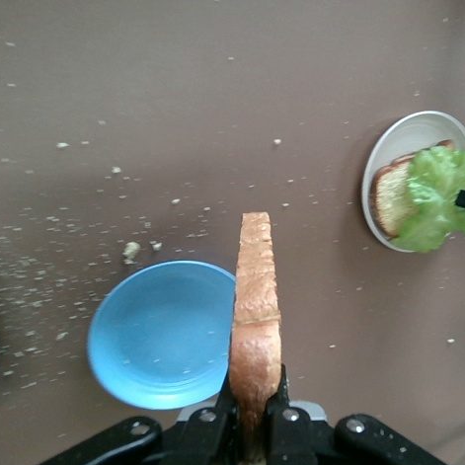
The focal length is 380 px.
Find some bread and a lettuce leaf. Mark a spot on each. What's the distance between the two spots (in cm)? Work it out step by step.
Bread: at (256, 340), depth ~ 12.6 cm
Lettuce leaf: at (440, 170), depth ~ 51.7 cm
Difference across the image ~ 25.9 cm
Depth difference = 51.7 - 12.6 = 39.1 cm
Distance = sqrt(difference across the image**2 + depth difference**2) = sqrt(25.9**2 + 39.1**2) = 46.9 cm
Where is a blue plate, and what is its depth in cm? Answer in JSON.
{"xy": [160, 331], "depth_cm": 47.0}
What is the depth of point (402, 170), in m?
0.517
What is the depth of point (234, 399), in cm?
13.1
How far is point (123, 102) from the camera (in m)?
0.393
